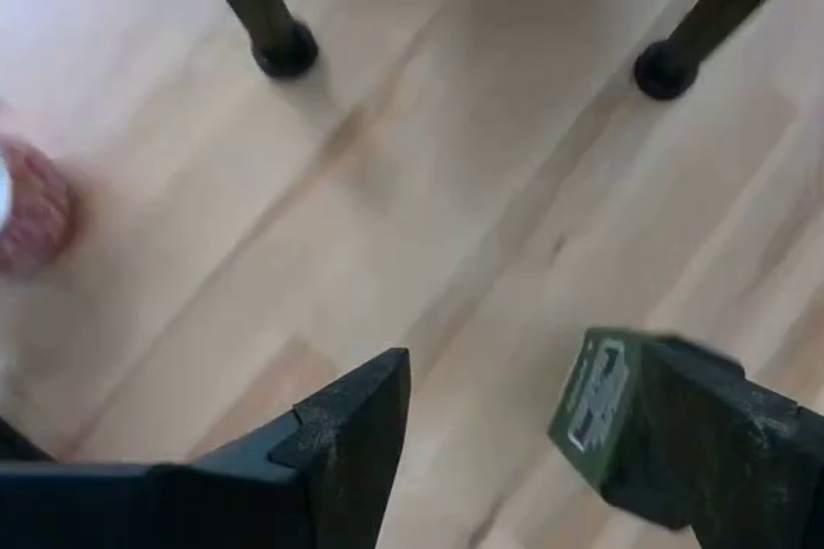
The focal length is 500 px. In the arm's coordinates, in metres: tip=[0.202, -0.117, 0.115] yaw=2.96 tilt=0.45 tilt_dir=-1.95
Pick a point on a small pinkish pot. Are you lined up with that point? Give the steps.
Small pinkish pot: pixel (28, 208)
Going straight down, the gripper lands at: (471, 344)
Offset right in the picture ≈ -0.180 m
Offset up in the picture ≈ 0.055 m
Picture right, in the arm's axes = (cos(yaw), sin(yaw)) = (cos(2.96), sin(2.96)) = (-0.984, 0.181)
Picture up, in the arm's axes = (-sin(yaw), cos(yaw)) = (-0.181, -0.984)
Move = offset right × picture right + offset up × picture up = -0.180 × (-0.984, 0.181) + 0.055 × (-0.181, -0.984) = (0.167, -0.087) m
Target = tip + move = (0.202, -0.117) + (0.167, -0.087) = (0.369, -0.204) m
Length of the move = √(0.167² + (-0.087)²) = 0.188 m
Lined up (within 0.02 m)? 0.188 ≥ 0.02, so no
